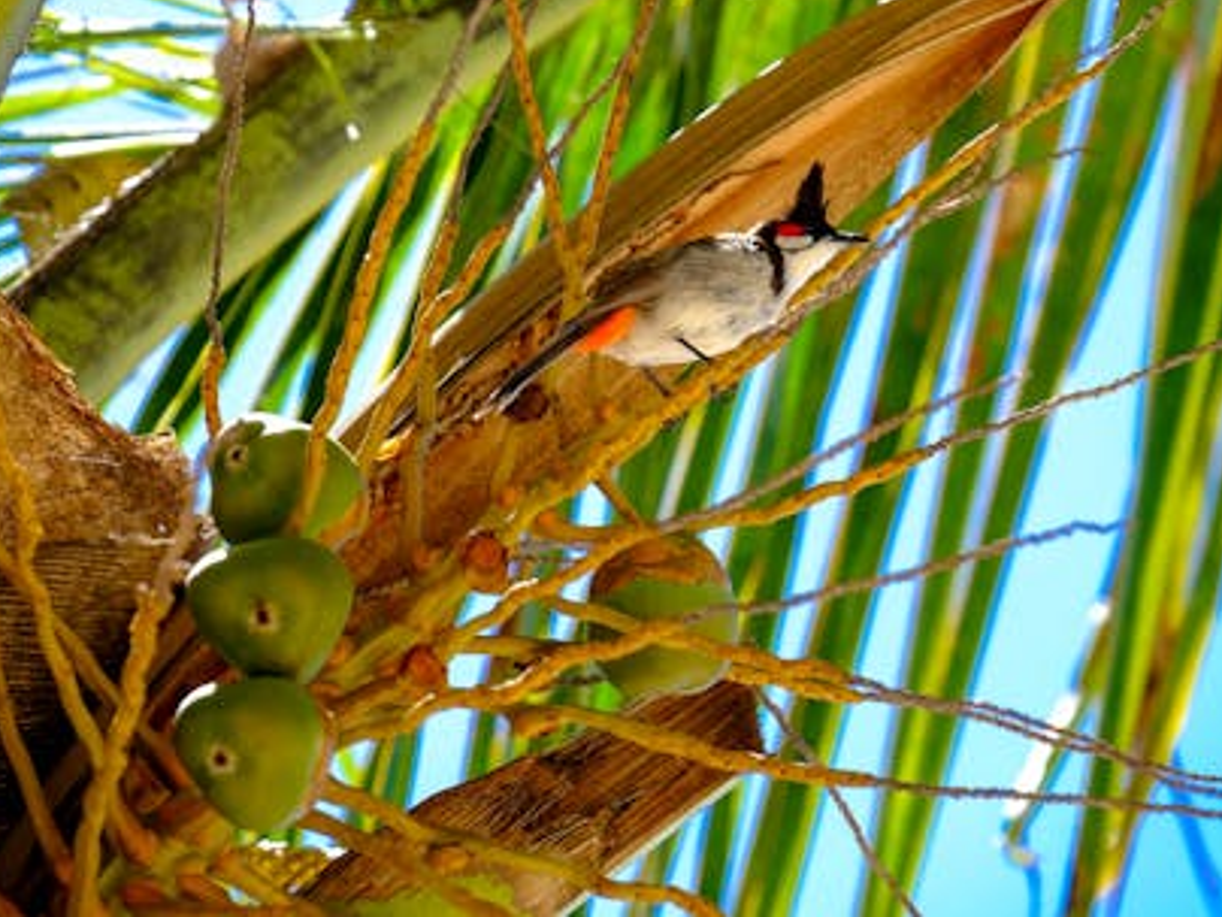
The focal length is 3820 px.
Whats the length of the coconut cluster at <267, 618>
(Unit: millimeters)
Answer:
About 164 mm
